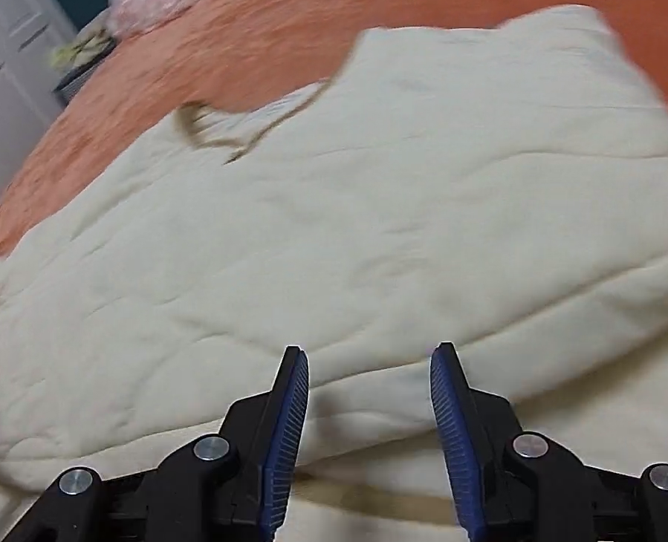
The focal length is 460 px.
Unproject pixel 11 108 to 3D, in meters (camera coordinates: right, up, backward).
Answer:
(-1.263, 0.600, -1.395)

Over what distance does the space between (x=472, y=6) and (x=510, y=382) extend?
39.2 cm

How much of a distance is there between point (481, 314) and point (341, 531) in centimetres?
8.5

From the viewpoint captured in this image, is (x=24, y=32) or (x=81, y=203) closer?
(x=81, y=203)

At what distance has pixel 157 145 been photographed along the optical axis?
1.205 ft

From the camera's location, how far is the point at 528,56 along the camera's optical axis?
19.9 cm

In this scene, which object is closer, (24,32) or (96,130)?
(96,130)

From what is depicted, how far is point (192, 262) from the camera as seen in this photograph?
22.0 centimetres

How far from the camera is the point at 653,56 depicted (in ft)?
0.761

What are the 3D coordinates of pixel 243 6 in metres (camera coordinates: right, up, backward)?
(-0.180, 0.495, -0.767)

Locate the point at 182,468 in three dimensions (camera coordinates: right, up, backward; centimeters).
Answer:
(-2.6, -3.4, -7.2)

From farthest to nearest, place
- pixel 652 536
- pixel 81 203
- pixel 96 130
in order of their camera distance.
1. pixel 96 130
2. pixel 81 203
3. pixel 652 536

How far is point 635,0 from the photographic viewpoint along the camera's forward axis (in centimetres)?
28.4

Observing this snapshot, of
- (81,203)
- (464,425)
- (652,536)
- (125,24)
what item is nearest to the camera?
(652,536)

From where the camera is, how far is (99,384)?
19.6cm

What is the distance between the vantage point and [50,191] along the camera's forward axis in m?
0.570

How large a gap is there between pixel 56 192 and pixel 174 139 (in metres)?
0.309

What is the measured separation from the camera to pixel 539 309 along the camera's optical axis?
4.45 inches

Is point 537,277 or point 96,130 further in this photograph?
point 96,130

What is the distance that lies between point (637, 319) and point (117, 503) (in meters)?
0.126

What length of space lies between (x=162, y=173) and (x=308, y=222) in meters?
0.178

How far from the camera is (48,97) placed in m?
1.599

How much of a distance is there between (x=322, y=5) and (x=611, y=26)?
0.397 meters
